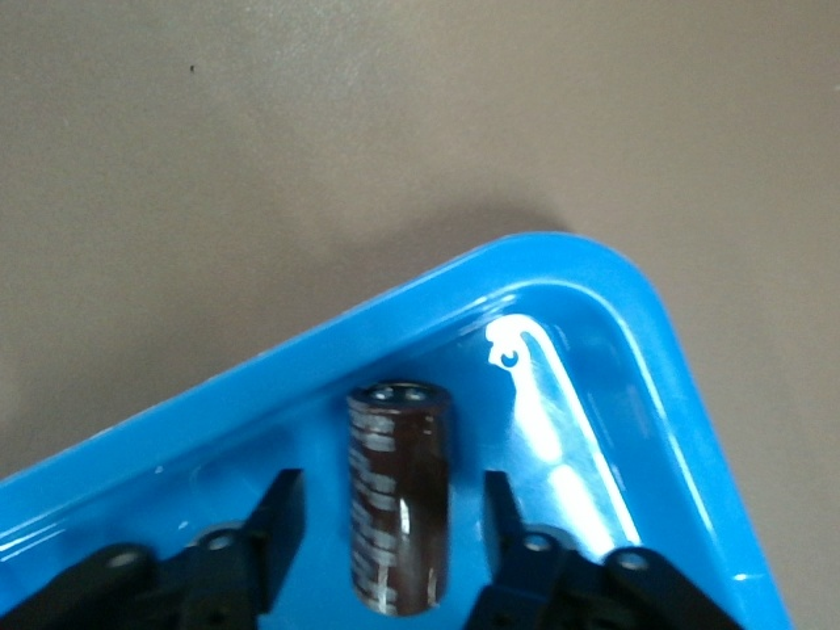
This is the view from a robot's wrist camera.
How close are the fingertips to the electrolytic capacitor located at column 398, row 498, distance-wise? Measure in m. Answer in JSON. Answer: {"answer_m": 0.039}
